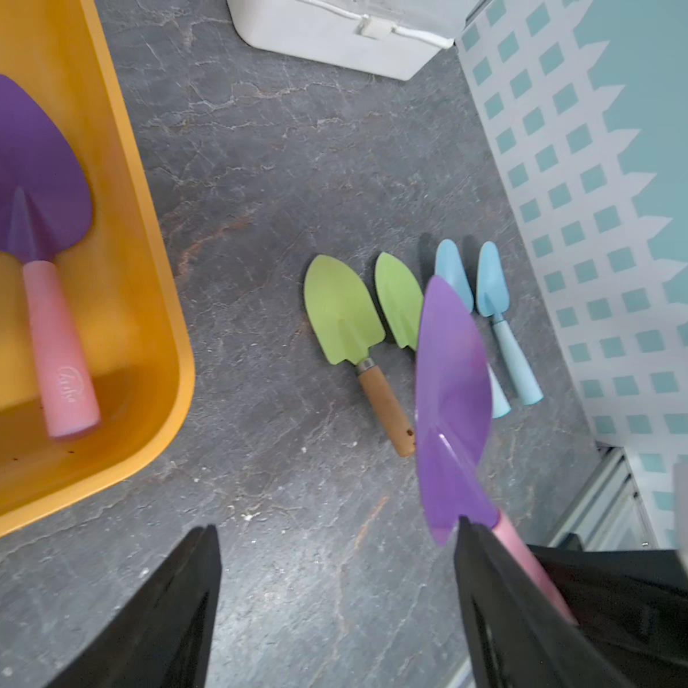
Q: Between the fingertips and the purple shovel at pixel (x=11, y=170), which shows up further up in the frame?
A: The purple shovel at pixel (x=11, y=170).
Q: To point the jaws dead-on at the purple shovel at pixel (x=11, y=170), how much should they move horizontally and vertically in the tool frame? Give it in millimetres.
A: Left by 200 millimetres / up by 65 millimetres.
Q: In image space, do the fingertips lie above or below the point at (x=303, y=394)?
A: Below.
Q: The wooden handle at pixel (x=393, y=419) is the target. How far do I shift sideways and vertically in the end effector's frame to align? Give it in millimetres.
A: Right by 56 millimetres / down by 133 millimetres.
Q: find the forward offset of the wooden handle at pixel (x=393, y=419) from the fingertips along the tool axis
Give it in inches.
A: 8.5 inches.
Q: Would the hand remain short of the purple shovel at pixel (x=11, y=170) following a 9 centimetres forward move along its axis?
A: Yep.
